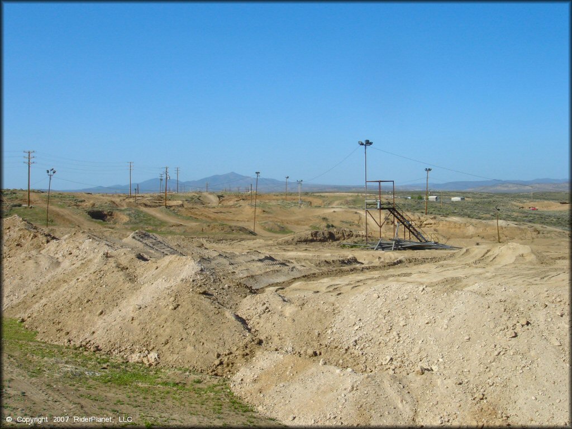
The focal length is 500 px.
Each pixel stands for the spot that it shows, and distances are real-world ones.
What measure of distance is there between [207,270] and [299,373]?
288 inches

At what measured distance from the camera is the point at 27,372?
1318 cm

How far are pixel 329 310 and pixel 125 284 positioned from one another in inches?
327

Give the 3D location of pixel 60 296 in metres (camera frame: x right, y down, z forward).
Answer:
(-8.89, 3.24, 19.56)

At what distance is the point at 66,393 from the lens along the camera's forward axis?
11.8m

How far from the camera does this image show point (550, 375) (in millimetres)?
10797

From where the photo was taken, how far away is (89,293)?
18.9 meters

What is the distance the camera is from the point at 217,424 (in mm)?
10609

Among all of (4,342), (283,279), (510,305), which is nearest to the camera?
(510,305)

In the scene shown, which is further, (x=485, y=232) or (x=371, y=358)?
(x=485, y=232)

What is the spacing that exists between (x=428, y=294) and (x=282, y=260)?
1349 centimetres

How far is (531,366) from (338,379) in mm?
4347

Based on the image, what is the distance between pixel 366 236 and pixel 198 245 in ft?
42.2

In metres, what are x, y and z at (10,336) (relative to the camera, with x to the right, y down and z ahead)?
(-9.50, 4.22, 17.17)

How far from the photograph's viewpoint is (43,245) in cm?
2659

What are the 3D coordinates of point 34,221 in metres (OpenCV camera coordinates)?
(-23.24, 0.64, 45.91)

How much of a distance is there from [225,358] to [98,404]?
12.6 ft

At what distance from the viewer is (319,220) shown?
5522 cm

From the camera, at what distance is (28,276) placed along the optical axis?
22.9 metres

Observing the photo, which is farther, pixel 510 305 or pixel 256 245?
pixel 256 245

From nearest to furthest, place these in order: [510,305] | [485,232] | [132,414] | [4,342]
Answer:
1. [132,414]
2. [510,305]
3. [4,342]
4. [485,232]

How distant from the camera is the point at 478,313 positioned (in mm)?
12922

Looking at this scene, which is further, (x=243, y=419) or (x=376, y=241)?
(x=376, y=241)
